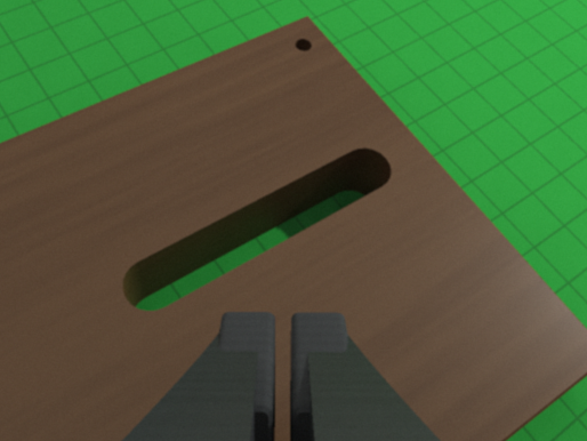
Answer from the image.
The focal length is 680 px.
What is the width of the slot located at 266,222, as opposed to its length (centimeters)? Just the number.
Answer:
1
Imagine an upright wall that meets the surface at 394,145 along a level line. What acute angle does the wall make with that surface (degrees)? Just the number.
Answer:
90
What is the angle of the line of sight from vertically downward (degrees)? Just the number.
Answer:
30
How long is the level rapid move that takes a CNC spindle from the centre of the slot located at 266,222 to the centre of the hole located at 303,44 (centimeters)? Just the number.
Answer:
5
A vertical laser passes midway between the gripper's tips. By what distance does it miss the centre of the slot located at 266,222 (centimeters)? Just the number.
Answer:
4
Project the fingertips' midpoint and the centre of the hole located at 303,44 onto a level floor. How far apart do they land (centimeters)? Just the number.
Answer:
9
